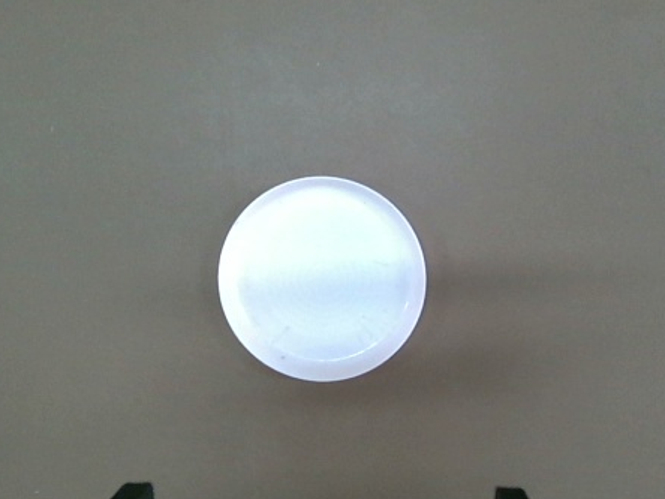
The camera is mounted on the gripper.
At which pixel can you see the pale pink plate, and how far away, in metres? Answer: (321, 277), 0.535 m
